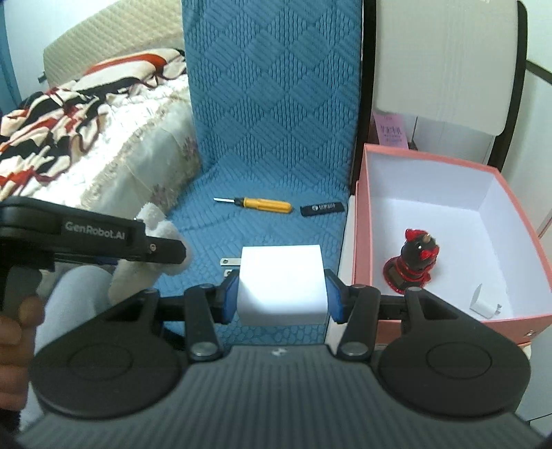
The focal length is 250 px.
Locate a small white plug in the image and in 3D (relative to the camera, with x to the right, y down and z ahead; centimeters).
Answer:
(482, 304), at (31.2, 14.0, 27.9)

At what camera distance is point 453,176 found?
0.428m

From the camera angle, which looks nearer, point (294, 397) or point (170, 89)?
point (294, 397)

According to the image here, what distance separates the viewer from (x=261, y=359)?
0.053 m

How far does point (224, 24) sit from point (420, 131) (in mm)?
1193

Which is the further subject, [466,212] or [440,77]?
[466,212]

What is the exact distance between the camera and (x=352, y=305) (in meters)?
0.093

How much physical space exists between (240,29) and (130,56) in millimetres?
957

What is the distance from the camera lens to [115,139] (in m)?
0.442

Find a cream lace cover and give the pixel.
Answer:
(113, 165)

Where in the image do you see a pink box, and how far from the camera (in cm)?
(427,162), 42.8 cm

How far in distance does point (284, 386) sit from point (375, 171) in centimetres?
48.0

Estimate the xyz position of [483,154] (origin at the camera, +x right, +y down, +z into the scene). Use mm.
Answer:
(629, -179, 583)

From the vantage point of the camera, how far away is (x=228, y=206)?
20.40 inches

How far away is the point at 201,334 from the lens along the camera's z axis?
0.062 meters

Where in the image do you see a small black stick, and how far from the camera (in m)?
(322,209), 0.487 m

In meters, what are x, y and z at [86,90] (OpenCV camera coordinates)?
(-0.894, -0.565, 0.830)

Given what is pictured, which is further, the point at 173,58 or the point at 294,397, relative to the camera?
the point at 173,58

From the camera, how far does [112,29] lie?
3.181 ft

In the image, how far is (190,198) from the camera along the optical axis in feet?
1.789

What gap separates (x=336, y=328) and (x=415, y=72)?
0.439m

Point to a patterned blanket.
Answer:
(58, 117)

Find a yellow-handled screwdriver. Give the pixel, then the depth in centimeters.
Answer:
(260, 204), 49.8 centimeters
